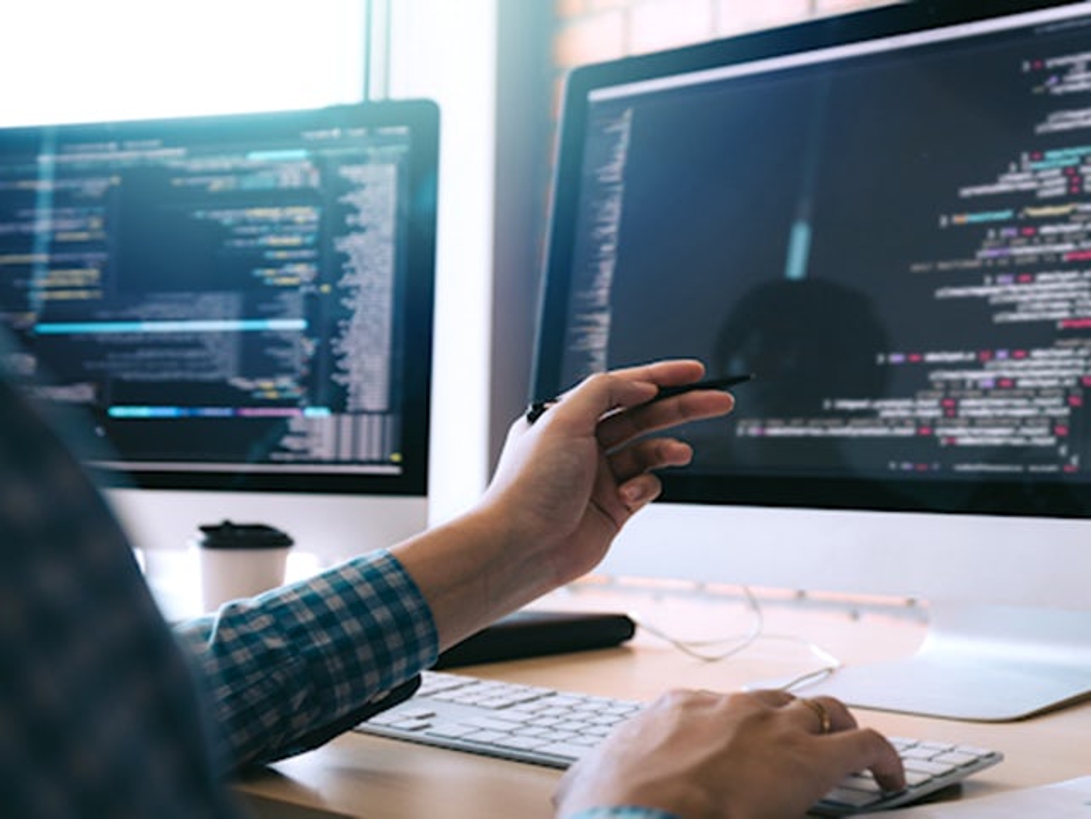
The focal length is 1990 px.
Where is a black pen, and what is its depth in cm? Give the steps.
Location: (658, 396)
Endpoints: (527, 412), (752, 377)
Size in pixels = sqrt((752 - 527)^2 + (412 - 377)^2) = 228 px
True size ≈ 13.8 cm
Distance = focal length * true size / size in pixels = 1990 * 13.8 / 228 = 120.4 cm
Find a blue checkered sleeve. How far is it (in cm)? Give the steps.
Location: (311, 654)
Endpoints: (212, 705), (423, 599)
Size in pixels = sqrt((423 - 212)^2 + (705 - 599)^2) = 236 px
True size ≈ 12.7 cm
Distance = focal length * true size / size in pixels = 1990 * 12.7 / 236 = 107.1 cm
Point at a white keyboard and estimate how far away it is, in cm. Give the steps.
Location: (592, 717)
Endpoints: (362, 722), (1001, 758)
Size in pixels = sqrt((1001 - 362)^2 + (758 - 722)^2) = 640 px
True size ≈ 34.9 cm
Distance = focal length * true size / size in pixels = 1990 * 34.9 / 640 = 108.5 cm
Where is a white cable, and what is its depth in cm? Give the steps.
Location: (745, 644)
Endpoints: (633, 620), (842, 664)
Size in pixels = sqrt((842 - 633)^2 + (664 - 620)^2) = 214 px
True size ≈ 15.7 cm
Distance = focal length * true size / size in pixels = 1990 * 15.7 / 214 = 146.0 cm
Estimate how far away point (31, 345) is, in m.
1.543
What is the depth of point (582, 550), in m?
1.193
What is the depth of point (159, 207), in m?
1.521
